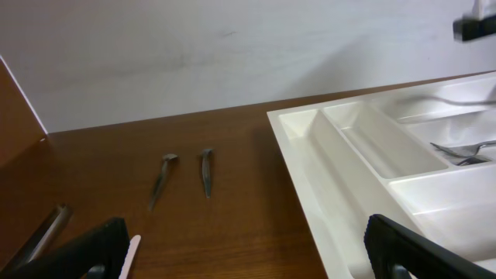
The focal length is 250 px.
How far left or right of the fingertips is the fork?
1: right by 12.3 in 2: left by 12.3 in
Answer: 1
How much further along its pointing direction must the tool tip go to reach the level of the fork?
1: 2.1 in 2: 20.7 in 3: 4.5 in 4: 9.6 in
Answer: 4
